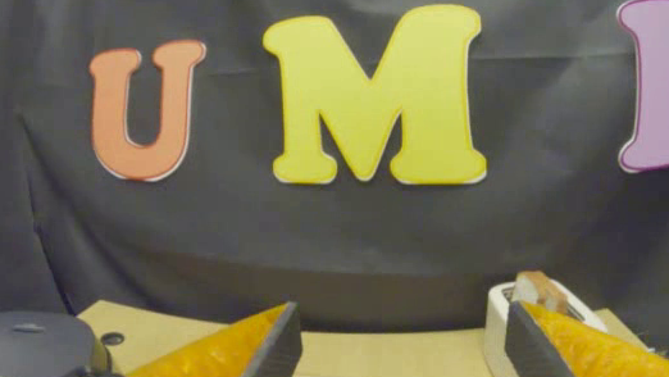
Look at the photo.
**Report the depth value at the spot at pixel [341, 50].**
Around 0.616 metres.

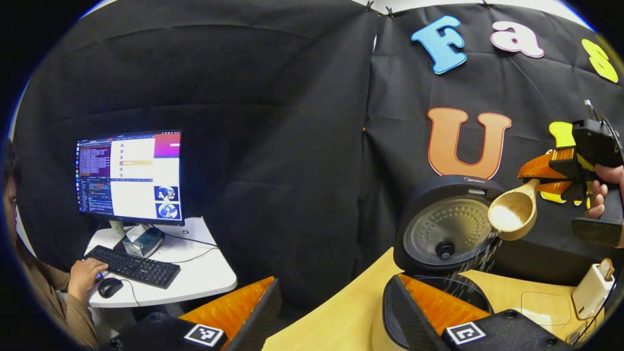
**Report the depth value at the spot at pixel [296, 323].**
Around 0.359 metres.

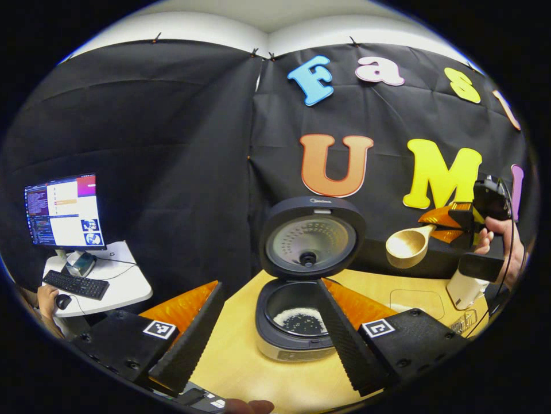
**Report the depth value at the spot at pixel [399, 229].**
Around 0.559 metres.

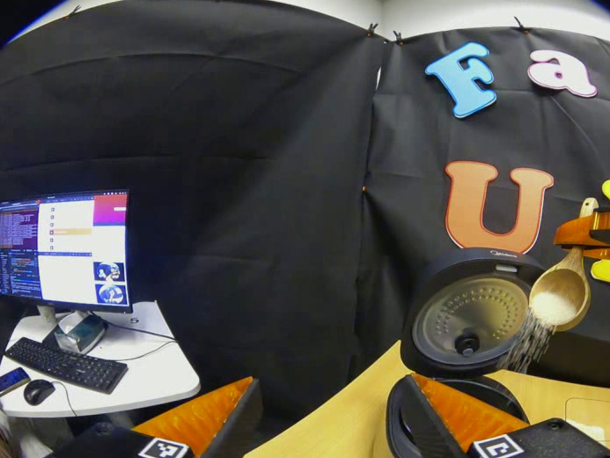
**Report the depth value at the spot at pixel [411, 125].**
Around 0.844 metres.

